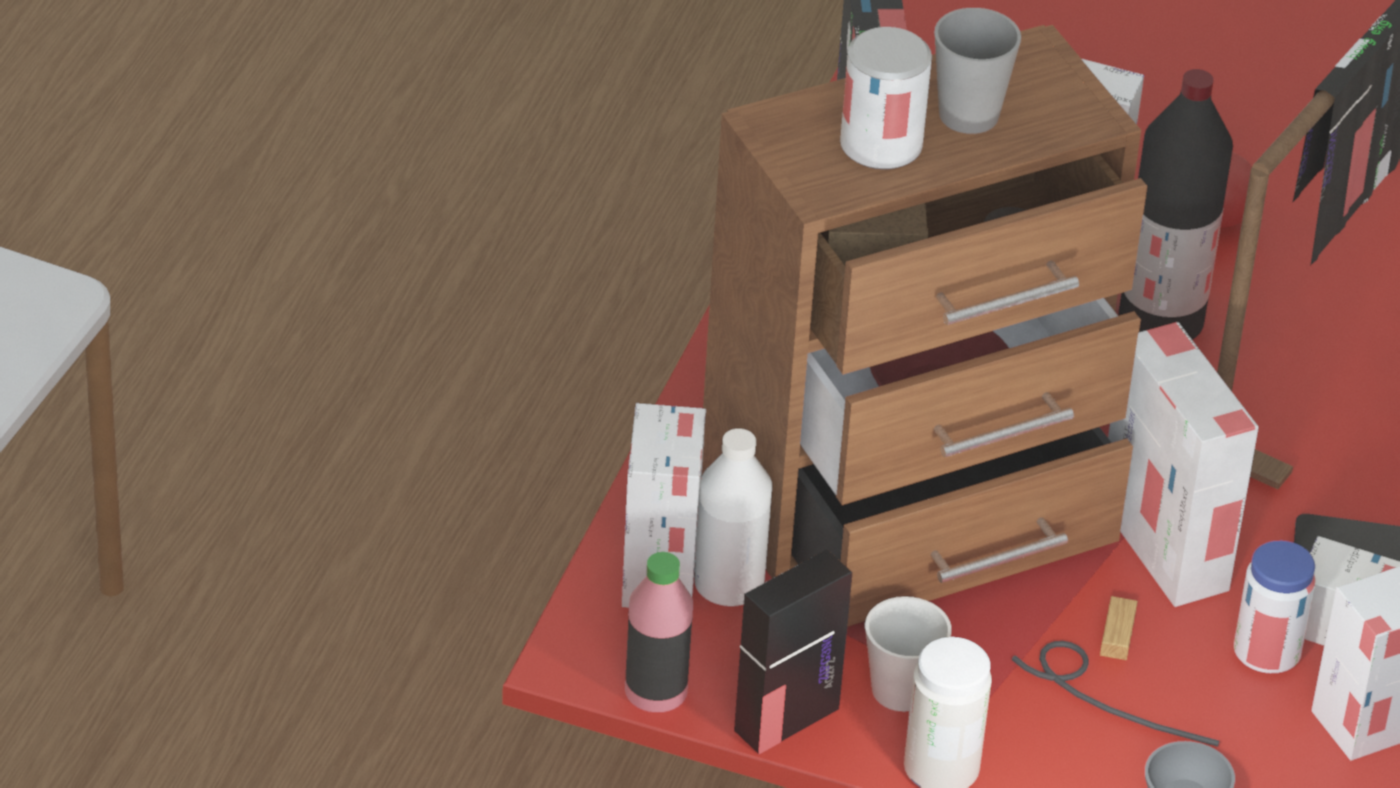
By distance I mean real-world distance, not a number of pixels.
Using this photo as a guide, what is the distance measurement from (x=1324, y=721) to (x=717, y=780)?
1112mm

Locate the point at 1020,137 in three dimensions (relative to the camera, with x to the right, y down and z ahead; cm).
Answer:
(29.0, -23.2, 409.5)

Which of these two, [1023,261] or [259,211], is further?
[259,211]

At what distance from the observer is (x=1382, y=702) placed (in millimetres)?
4122

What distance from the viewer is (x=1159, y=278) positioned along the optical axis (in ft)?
14.803

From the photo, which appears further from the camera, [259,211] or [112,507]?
[259,211]

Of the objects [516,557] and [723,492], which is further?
[516,557]

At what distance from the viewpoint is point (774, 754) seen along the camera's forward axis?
413.3 cm

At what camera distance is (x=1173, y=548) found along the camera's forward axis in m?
4.265

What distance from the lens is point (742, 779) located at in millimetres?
5142

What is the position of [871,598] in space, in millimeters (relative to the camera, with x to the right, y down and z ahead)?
(160, 191, 4222)

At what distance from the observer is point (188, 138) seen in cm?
593.1

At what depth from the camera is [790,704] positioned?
411.7 centimetres

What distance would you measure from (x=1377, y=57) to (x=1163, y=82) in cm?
55.1

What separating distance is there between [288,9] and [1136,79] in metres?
2.000

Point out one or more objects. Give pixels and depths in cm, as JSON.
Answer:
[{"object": "bottle", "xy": [659, 637], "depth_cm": 409.9}]

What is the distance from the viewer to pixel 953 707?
4.023 meters

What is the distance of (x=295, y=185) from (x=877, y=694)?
1.906 m
